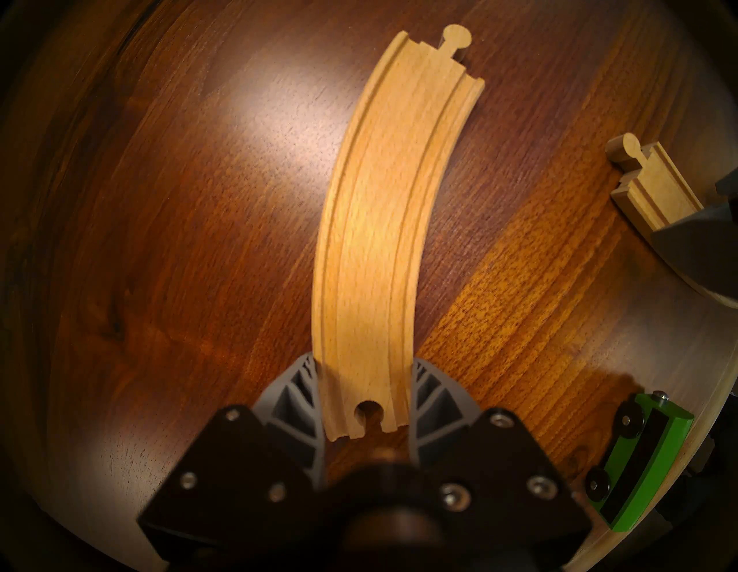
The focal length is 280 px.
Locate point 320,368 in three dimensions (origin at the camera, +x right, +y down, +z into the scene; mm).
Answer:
(-19, 32, 111)

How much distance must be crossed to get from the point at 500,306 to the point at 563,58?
0.123 metres

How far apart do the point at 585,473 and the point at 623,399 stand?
1.90 inches

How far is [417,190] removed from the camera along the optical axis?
0.102 meters

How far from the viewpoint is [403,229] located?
0.341 feet

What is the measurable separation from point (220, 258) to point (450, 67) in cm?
12.1

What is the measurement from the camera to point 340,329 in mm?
109

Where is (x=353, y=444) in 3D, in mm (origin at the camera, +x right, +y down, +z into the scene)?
(-7, 74, 128)

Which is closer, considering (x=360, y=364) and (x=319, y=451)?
(x=319, y=451)

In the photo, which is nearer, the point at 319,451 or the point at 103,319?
the point at 319,451

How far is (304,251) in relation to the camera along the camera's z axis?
116mm

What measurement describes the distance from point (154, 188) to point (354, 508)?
0.468 feet

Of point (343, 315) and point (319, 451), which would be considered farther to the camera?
point (343, 315)

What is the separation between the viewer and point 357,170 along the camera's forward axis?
101 millimetres

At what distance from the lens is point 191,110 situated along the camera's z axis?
0.108 metres

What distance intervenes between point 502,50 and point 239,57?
116 mm

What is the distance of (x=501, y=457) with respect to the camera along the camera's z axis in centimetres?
6.1

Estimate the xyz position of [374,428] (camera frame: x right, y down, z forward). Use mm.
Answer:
(3, 66, 127)

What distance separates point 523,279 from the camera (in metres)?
0.118

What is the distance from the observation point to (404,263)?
106 mm

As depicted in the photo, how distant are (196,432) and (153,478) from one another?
5.5 centimetres
